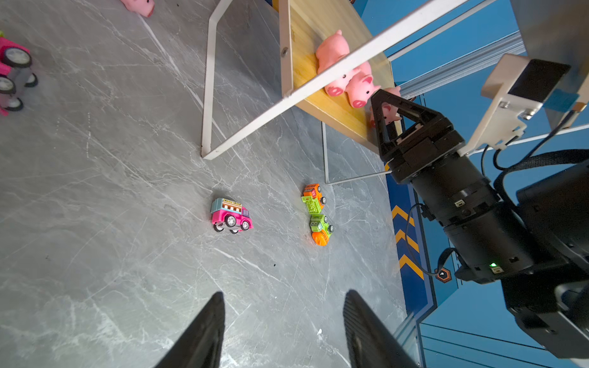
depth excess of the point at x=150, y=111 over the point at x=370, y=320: 15.5cm
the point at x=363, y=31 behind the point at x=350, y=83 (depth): 9.7cm
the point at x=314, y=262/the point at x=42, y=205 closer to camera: the point at x=42, y=205
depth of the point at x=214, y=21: 31.2cm
